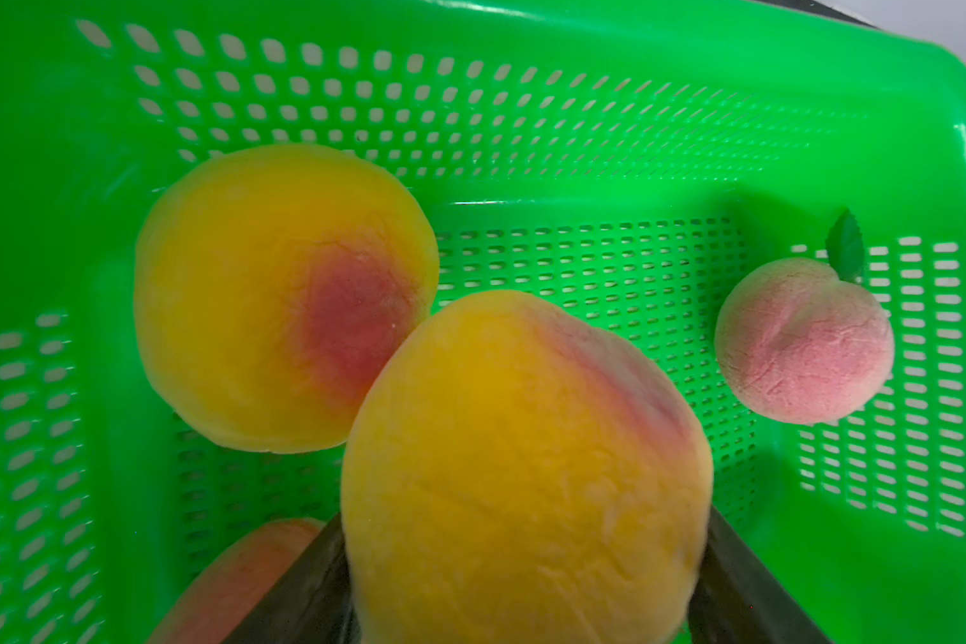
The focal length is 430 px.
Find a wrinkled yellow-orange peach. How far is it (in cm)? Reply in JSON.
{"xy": [529, 468], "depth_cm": 6.8}
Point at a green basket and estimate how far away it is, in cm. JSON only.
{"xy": [631, 135], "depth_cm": 14.8}
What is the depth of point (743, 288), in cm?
21.0
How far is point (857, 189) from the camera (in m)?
0.210
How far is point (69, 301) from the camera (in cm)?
10.7
